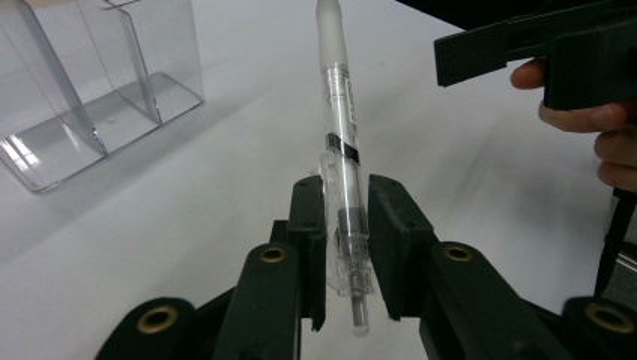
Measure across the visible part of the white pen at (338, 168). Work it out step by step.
Physical size ≈ 1.0 cm
Opposite edges: (322, 170), (358, 166)
Size in pixels = sqrt((358 - 322)^2 + (170 - 166)^2) = 36 px
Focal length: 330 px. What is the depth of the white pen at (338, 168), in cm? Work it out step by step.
Distance from the camera = focal length * physical size / size in pixels = 330 * 1.0 / 36 = 9.2 cm
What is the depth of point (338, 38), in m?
0.122
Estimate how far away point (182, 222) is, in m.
0.189
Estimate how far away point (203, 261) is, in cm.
17.5
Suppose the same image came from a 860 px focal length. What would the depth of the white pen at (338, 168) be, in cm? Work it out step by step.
Distance from the camera = focal length * physical size / size in pixels = 860 * 1.0 / 36 = 23.9 cm
